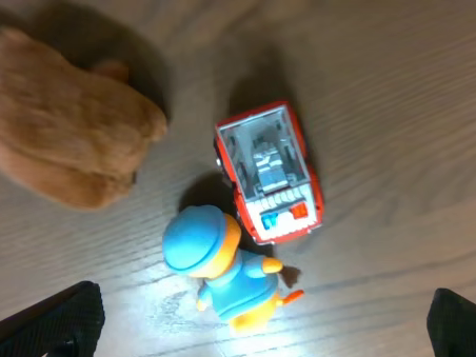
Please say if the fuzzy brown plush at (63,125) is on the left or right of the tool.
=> Left.
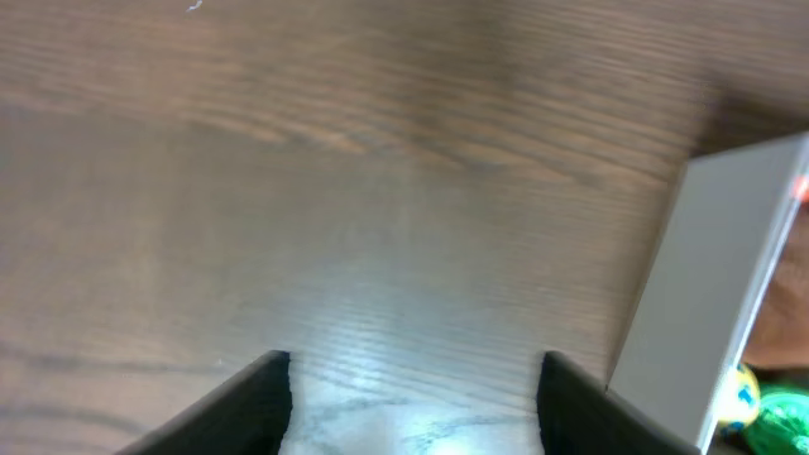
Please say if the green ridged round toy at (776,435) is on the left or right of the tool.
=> Right.
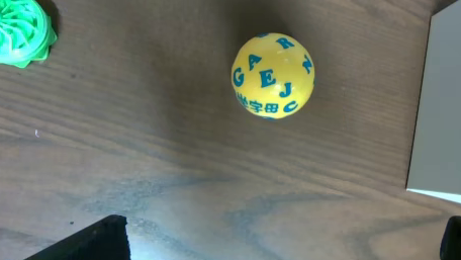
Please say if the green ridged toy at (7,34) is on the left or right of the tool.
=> Left.
